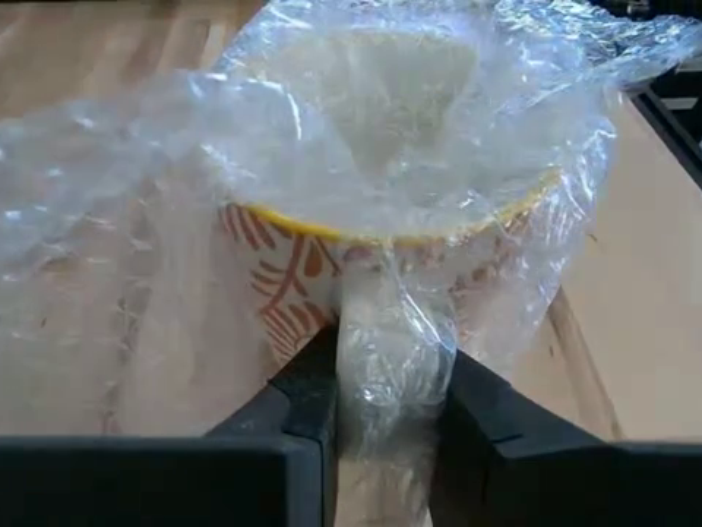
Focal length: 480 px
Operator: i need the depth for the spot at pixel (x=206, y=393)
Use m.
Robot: 0.174 m.
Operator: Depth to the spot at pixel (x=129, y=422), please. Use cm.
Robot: 16.7 cm.
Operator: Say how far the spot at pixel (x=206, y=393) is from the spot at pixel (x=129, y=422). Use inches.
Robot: roughly 1.1 in
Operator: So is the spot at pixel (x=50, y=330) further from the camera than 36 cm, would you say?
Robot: No.
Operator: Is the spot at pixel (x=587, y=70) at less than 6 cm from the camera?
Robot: No.
